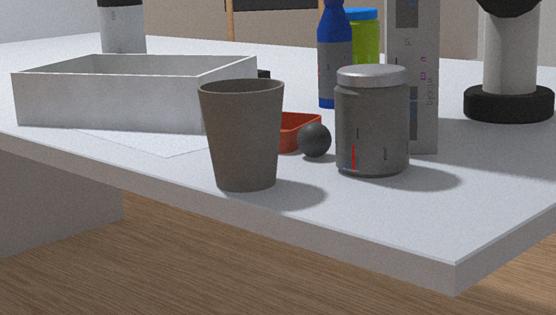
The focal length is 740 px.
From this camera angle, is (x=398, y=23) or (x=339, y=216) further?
(x=398, y=23)

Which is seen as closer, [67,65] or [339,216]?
[339,216]

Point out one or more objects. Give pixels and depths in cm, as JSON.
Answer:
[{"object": "ball", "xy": [314, 140], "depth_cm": 82.2}, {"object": "bottle", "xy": [332, 50], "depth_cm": 107.0}, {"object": "cup", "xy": [242, 131], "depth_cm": 70.5}, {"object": "jar", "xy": [372, 120], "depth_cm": 73.6}]

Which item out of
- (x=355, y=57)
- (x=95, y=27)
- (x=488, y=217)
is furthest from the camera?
(x=95, y=27)

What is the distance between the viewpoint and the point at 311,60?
5.224ft

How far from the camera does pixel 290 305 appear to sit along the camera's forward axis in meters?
1.900

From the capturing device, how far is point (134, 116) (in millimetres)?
1007

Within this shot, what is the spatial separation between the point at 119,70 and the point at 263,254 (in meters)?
1.113

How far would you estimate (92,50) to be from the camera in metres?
1.924

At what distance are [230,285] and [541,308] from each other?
806 mm

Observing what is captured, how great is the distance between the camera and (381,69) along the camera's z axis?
75.5cm

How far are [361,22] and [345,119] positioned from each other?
450 mm

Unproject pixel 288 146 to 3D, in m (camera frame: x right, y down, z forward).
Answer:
(0.013, -0.013, 0.862)

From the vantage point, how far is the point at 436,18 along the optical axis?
795 millimetres

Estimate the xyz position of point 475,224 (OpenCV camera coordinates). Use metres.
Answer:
(0.165, 0.056, 0.622)

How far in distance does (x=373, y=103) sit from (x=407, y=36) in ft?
0.381

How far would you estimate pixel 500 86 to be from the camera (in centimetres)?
97.1

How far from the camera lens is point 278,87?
711mm
